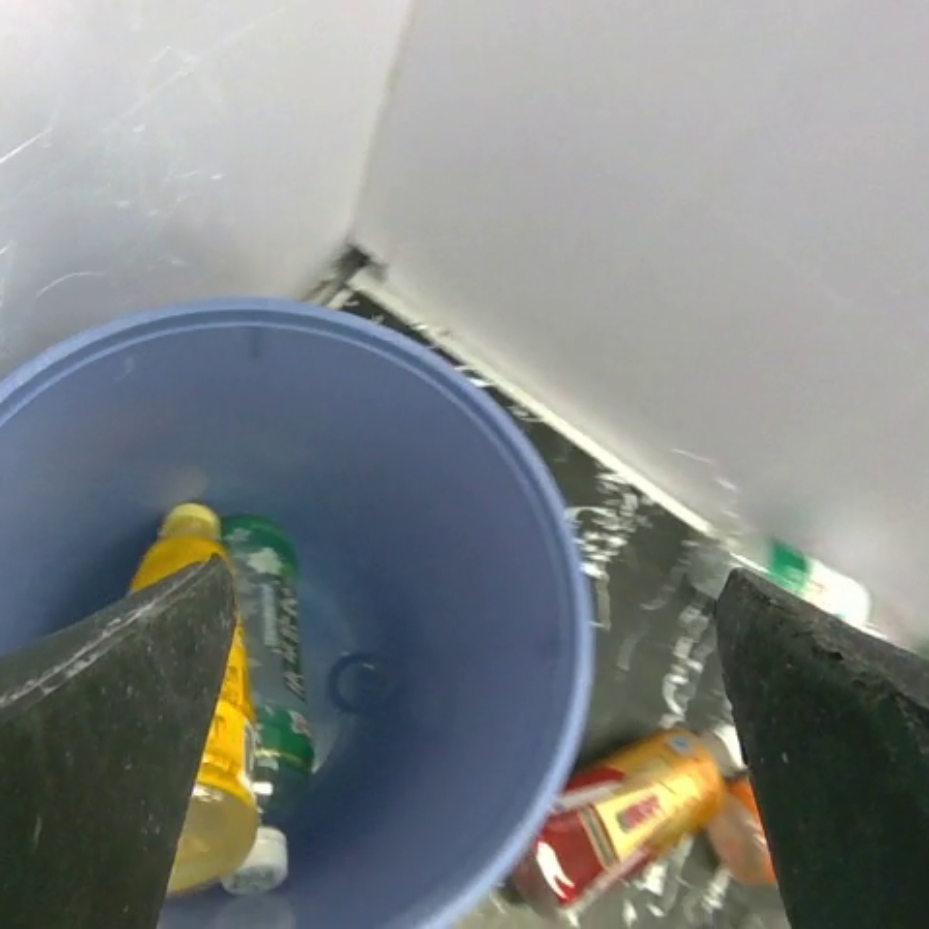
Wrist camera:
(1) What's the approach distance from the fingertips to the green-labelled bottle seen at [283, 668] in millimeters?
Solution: 122
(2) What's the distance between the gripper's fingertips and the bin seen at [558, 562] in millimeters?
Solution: 217
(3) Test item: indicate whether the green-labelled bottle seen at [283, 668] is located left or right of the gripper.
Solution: left
